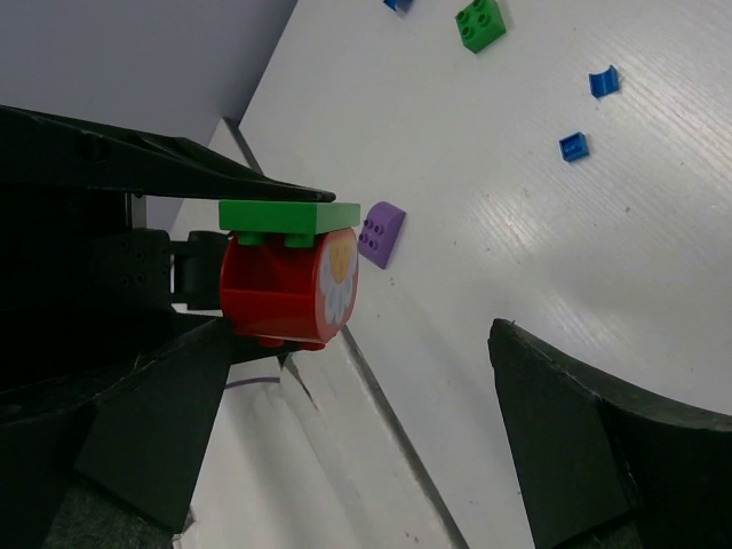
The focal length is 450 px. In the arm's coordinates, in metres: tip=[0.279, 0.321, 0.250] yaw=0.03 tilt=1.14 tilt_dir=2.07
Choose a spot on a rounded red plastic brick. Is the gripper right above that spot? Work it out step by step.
Rounded red plastic brick: pixel (275, 292)
Spot straight below the gripper: (605, 316)
Offset right in the image ~ -0.012 m
Offset up in the image ~ 0.011 m
Image right, in the arm's axes = (cos(yaw), sin(yaw)) = (cos(0.03), sin(0.03)) = (1.000, 0.030)
Image up, in the arm's axes = (-sin(yaw), cos(yaw)) = (-0.030, 1.000)
Move = offset right * image right + offset up * image up = -0.012 * (1.000, 0.030) + 0.011 * (-0.030, 1.000) = (-0.012, 0.011) m
Goal = tip + move = (0.279, 0.321) + (-0.012, 0.011) = (0.267, 0.332) m
Distance to move = sqrt((-0.012)**2 + 0.011**2) = 0.016 m
Lined up (within 0.02 m)? 0.016 < 0.02, so yes
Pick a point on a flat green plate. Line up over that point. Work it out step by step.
Flat green plate: pixel (286, 214)
Spot straight below the gripper: (605, 316)
Offset right in the image ~ -0.003 m
Offset up in the image ~ 0.035 m
Image right, in the arm's axes = (cos(yaw), sin(yaw)) = (cos(0.03), sin(0.03)) = (1.000, 0.030)
Image up, in the arm's axes = (-sin(yaw), cos(yaw)) = (-0.030, 1.000)
Move = offset right * image right + offset up * image up = -0.003 * (1.000, 0.030) + 0.035 * (-0.030, 1.000) = (-0.004, 0.035) m
Goal = tip + move = (0.279, 0.321) + (-0.004, 0.035) = (0.275, 0.356) m
Distance to move = sqrt((-0.004)**2 + 0.035**2) = 0.035 m
Lined up before moving (within 0.02 m)? 0.035 >= 0.02, so no
